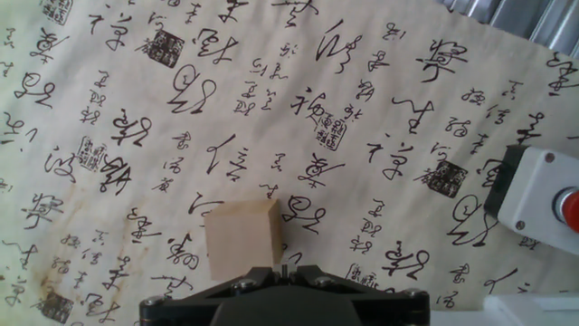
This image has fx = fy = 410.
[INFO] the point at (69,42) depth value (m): 0.396
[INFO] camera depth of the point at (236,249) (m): 0.345
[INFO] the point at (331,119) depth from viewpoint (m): 0.380
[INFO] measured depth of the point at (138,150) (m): 0.400
